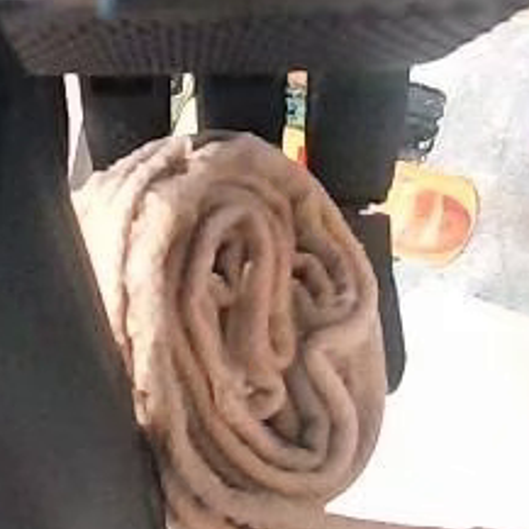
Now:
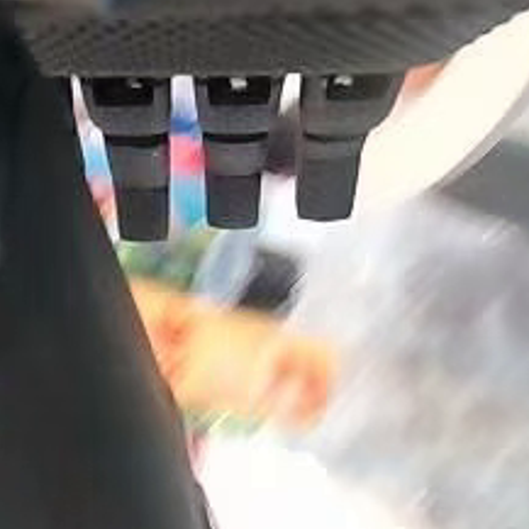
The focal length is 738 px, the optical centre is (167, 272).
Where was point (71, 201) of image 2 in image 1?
on the gripper
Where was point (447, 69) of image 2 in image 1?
out of view
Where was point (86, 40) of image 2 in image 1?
on the gripper
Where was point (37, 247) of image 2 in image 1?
on the gripper
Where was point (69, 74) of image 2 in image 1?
on the gripper
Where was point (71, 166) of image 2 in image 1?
on the gripper
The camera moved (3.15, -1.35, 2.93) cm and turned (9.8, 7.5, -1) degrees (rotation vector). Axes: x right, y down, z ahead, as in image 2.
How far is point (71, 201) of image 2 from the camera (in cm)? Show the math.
Match in image 1: it moves with the camera, so can't triangulate
Estimated depth ≈ 7.7 cm
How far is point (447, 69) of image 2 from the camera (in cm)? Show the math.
Match in image 1: out of view, so can't triangulate
Estimated depth ≈ 47.2 cm
